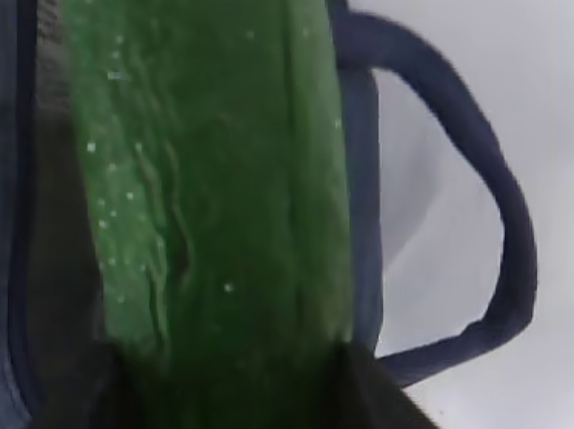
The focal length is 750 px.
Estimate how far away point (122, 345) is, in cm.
10.8
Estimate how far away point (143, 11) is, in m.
0.099
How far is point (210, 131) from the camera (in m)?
0.100
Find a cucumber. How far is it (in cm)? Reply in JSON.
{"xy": [203, 57], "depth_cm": 9.9}
